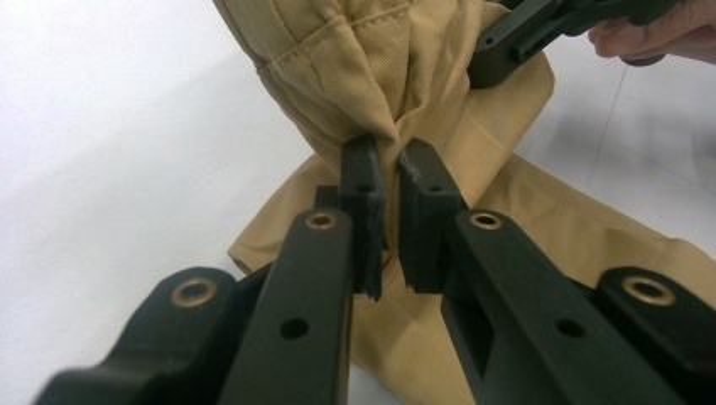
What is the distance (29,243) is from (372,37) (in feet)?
0.574

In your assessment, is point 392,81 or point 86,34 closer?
point 392,81

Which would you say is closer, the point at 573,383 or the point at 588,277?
the point at 573,383

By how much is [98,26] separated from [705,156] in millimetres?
445

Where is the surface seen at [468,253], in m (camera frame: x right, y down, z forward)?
(0.021, 0.010, 0.069)

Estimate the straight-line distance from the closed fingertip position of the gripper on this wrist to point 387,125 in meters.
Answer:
0.019

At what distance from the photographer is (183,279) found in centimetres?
6.5

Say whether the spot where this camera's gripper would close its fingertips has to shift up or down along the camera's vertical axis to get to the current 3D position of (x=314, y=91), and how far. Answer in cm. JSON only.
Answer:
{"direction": "up", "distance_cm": 2.5}

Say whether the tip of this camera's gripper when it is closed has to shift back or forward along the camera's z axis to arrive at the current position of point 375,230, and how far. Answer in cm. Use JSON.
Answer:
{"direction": "back", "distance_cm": 2.1}

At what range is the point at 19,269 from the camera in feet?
0.509

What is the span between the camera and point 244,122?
221mm

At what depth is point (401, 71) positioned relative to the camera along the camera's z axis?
0.102 m

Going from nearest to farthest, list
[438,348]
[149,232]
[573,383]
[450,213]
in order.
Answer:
[573,383] < [450,213] < [438,348] < [149,232]

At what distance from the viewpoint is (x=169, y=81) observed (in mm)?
230

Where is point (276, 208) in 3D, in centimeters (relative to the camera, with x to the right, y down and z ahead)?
(-4.1, 0.3, 18.5)

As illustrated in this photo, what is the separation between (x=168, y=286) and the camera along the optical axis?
6.3 cm

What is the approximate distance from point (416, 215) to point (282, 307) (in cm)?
4.0

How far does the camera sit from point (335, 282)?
0.061 meters

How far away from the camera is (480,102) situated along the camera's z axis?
153mm

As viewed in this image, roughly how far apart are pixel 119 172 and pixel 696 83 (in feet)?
1.492

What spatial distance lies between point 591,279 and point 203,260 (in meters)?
0.191

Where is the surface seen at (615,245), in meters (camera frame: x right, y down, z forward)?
(0.135, 0.022, 0.191)

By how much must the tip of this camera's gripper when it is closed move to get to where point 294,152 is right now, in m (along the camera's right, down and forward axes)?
(-0.042, -0.025, 0.107)

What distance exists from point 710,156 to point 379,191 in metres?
0.323

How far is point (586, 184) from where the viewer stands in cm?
23.6

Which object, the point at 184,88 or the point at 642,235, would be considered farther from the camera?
the point at 184,88

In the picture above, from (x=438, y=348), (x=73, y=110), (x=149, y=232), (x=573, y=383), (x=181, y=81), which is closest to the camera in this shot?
(x=573, y=383)
